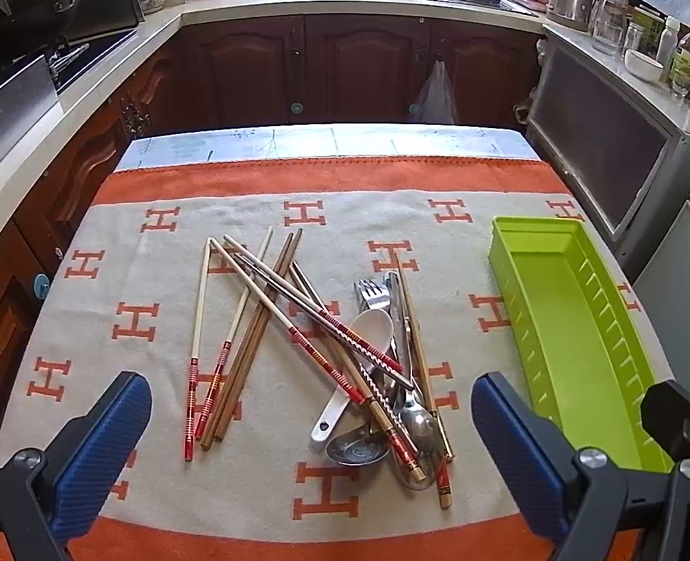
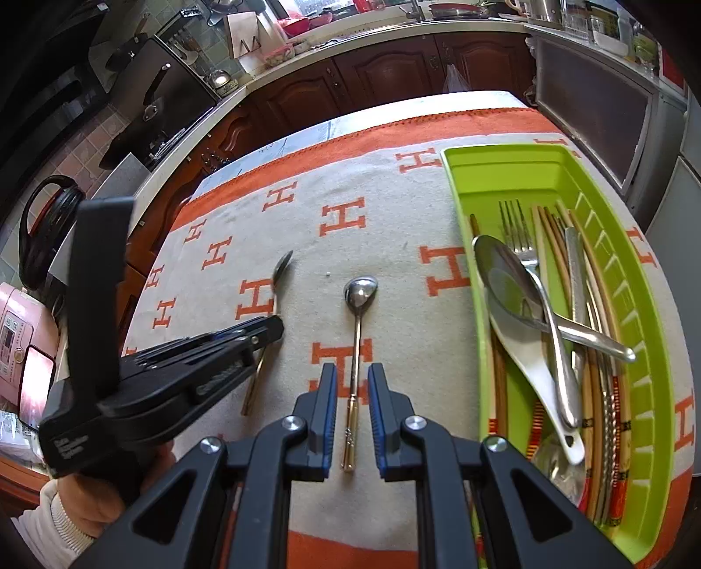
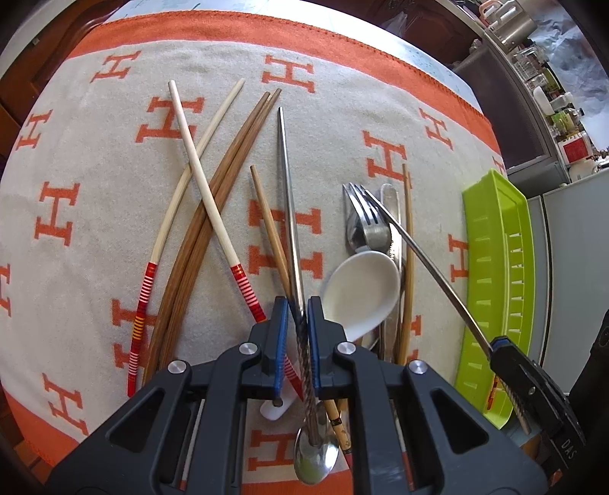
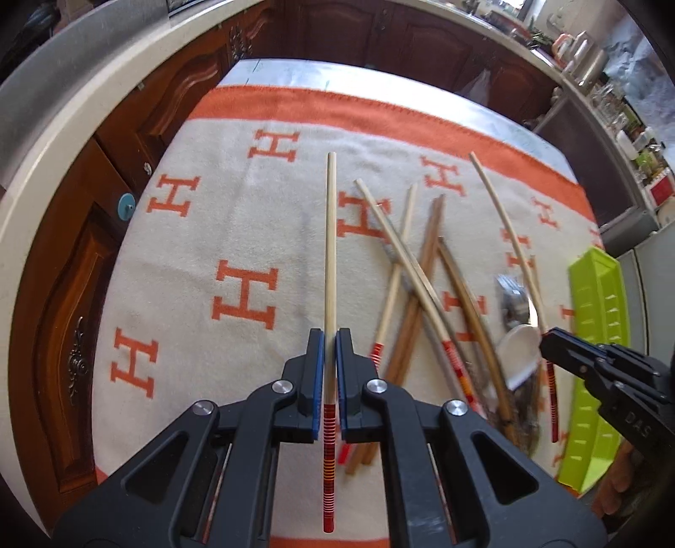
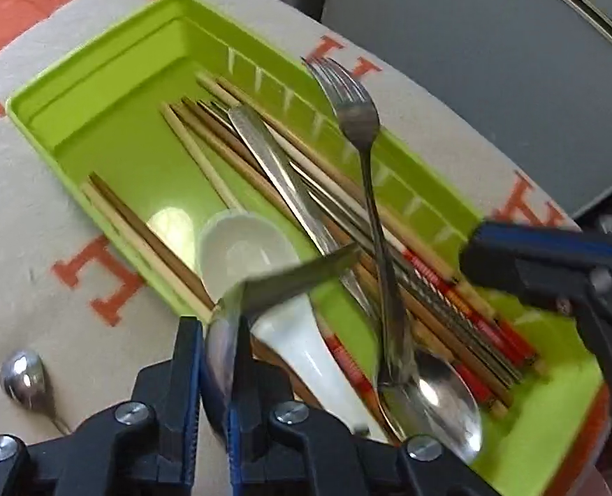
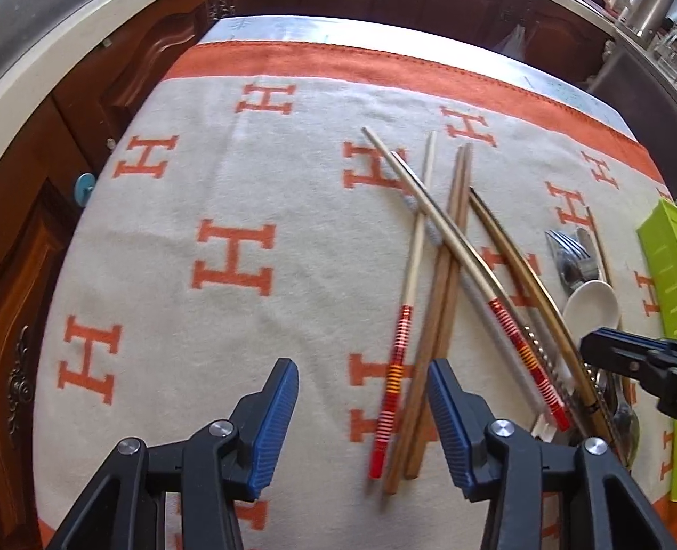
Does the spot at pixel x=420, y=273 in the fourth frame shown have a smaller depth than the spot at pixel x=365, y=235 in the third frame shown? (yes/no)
no
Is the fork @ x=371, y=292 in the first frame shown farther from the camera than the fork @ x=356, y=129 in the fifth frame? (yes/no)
yes
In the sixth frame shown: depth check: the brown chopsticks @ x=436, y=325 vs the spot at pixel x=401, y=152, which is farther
the spot at pixel x=401, y=152
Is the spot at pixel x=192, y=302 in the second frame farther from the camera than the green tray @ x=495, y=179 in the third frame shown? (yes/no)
yes
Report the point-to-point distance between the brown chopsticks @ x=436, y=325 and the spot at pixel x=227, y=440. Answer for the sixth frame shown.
approx. 12.6 cm
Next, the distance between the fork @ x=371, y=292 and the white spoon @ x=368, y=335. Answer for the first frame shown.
approx. 5.0 cm
